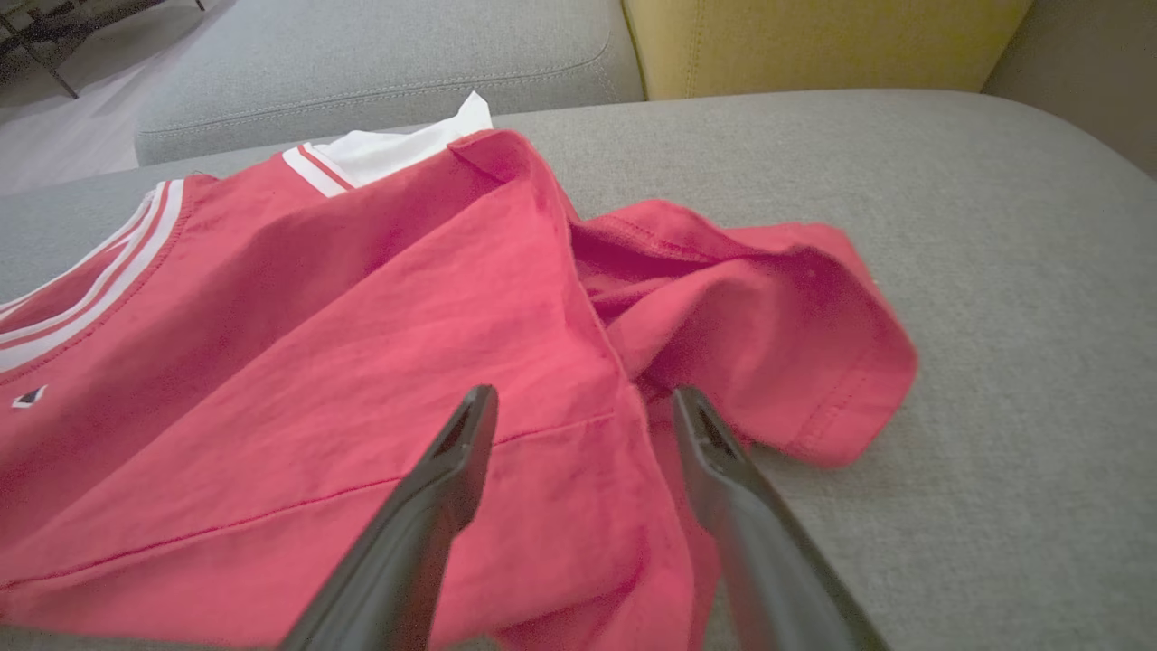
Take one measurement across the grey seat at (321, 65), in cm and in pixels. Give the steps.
Actual size ≈ 51.2 cm
Edge pixels: (157, 87), (625, 26)
Size in the image = √((625 - 157)² + (87 - 26)²) = 472 px
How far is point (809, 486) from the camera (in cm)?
14.0
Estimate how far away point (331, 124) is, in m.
0.430
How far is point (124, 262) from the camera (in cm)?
20.8
